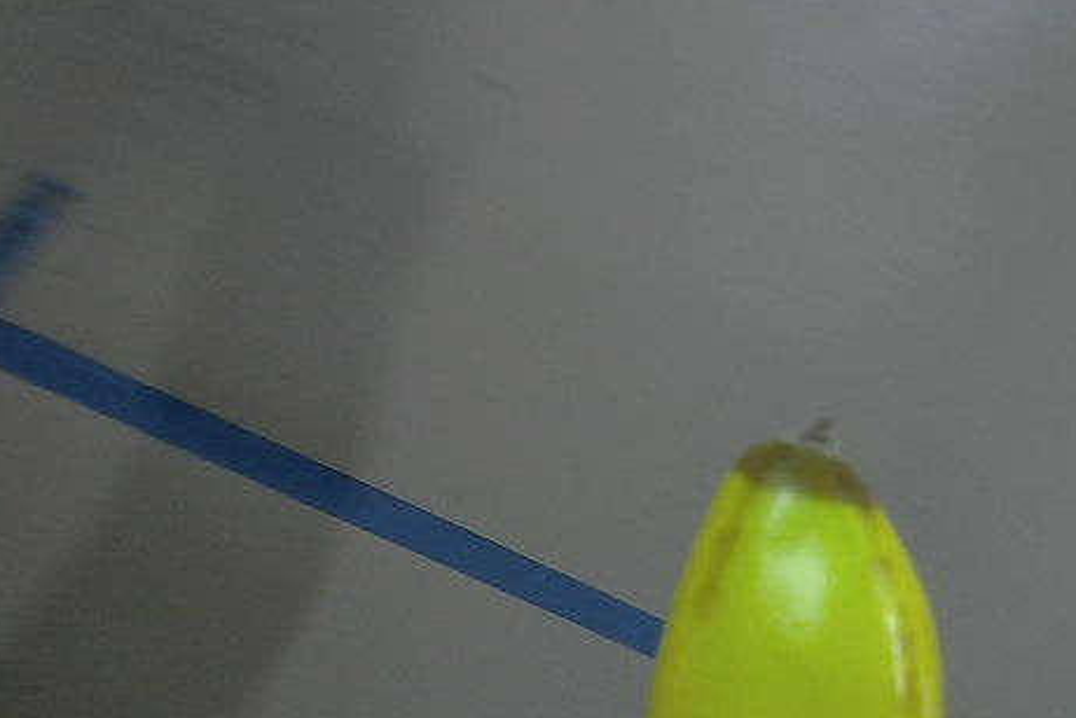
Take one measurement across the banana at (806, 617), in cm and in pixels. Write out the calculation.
True size ≈ 3.2 cm
Opposite edges: (670, 617), (932, 617)
Apparent size = 932 - 670 = 262 px
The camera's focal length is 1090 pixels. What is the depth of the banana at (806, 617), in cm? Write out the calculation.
Depth = focal length · true size / apparent size = 1090 · 3.2 / 262 = 13.3 cm
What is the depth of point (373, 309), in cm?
26.1
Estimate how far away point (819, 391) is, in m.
0.303
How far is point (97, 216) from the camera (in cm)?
24.1
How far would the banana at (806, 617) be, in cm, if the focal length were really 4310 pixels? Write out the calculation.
Depth = focal length · true size / apparent size = 4310 · 3.2 / 262 = 52.6 cm
